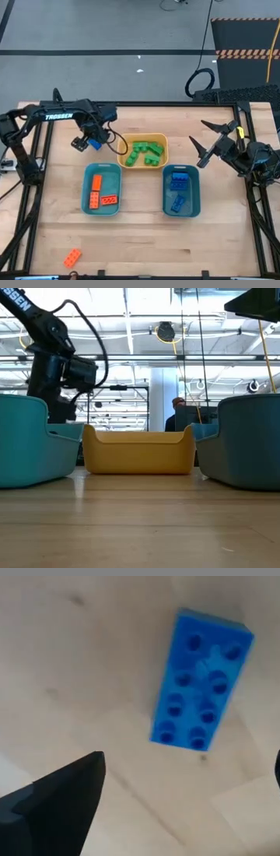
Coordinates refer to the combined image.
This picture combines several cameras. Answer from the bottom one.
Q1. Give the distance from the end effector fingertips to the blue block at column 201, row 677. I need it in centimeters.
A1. about 3.9 cm

